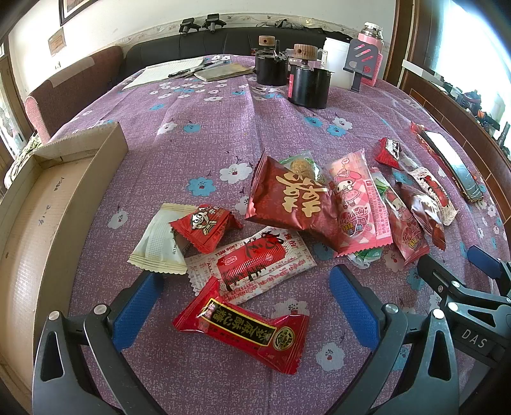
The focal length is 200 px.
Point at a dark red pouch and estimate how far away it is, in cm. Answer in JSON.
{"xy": [287, 195], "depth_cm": 11.4}
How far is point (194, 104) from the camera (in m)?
0.24
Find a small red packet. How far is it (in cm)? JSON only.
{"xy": [204, 228], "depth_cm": 11.3}
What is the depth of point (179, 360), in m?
0.08
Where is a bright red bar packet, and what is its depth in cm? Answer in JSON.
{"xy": [242, 335], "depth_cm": 7.7}
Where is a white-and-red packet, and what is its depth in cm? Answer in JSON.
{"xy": [252, 265], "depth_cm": 10.6}
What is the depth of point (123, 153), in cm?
17.6
